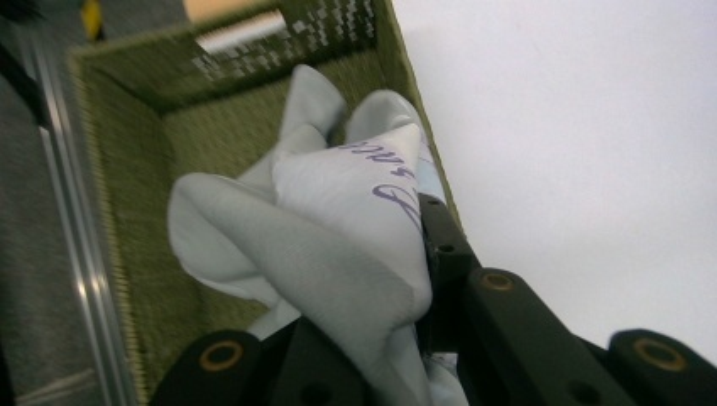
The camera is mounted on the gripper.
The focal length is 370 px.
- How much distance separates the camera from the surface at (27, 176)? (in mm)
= 1126
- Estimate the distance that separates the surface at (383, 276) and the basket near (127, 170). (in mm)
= 321
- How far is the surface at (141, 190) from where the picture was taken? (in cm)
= 32.5
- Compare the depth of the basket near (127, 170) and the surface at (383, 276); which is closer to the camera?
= surface at (383, 276)
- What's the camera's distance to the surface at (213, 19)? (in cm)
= 30.3
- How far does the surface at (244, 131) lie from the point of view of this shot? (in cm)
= 39.2
